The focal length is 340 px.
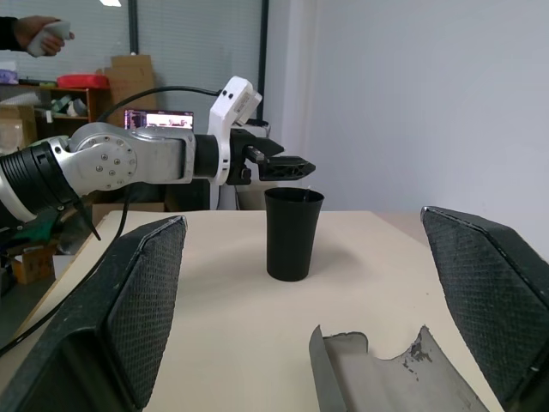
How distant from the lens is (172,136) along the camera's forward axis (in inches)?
13.61

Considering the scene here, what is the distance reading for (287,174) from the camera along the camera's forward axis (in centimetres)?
40.0

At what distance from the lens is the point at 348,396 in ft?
0.90

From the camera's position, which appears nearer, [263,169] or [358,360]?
[358,360]

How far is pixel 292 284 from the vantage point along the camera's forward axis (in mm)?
452

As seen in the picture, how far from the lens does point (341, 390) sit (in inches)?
10.94

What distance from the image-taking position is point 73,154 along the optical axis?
29.5 cm

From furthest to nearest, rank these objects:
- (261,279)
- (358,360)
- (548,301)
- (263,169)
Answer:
(261,279) → (263,169) → (358,360) → (548,301)

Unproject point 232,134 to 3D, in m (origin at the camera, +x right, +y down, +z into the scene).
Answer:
(-0.040, -0.077, 0.371)

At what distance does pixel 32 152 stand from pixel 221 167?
173 millimetres

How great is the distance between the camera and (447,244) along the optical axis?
0.09 metres

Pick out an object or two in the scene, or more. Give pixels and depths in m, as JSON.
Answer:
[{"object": "case", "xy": [386, 383], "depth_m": 0.290}]

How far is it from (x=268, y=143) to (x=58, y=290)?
30.4 cm

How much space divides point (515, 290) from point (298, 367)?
279 mm

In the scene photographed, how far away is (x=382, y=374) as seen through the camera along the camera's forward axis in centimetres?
29.8

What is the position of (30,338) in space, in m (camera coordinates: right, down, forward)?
(-0.227, 0.127, 0.318)

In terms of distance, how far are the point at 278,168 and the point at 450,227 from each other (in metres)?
0.31

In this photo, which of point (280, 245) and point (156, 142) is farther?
point (280, 245)
